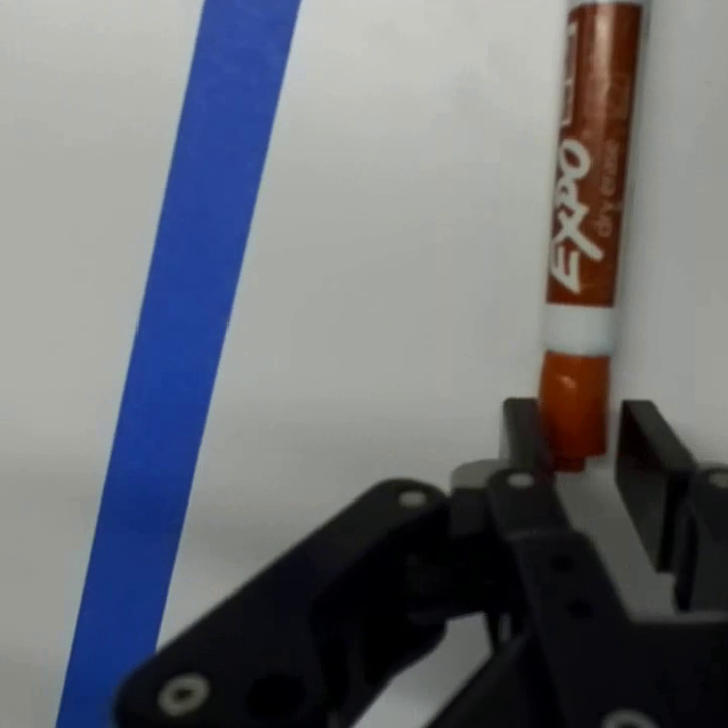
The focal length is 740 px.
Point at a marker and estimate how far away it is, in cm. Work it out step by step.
Location: (594, 201)
Opposite edges: (549, 232), (621, 238)
Apparent span = √((621 − 549)² + (238 − 232)²) = 72 px
Actual span ≈ 1.6 cm
Depth = focal length × actual span ÷ apparent span = 740 × 1.6 ÷ 72 = 16.4 cm
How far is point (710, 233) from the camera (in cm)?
17.7
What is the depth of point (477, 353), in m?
0.186
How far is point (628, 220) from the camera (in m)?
0.175
